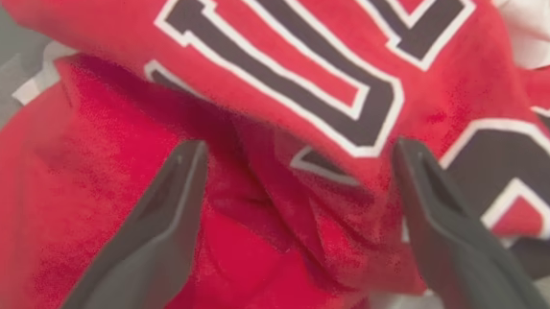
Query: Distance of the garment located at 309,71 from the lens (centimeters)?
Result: I'd estimate 10 centimeters.
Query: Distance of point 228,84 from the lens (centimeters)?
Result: I'd estimate 10 centimeters.
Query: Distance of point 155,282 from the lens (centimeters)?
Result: I'd estimate 8 centimeters.
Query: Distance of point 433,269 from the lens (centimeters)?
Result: I'd estimate 8 centimeters.
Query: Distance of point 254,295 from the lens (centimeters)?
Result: I'd estimate 12 centimeters.
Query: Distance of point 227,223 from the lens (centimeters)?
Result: I'd estimate 13 centimeters.
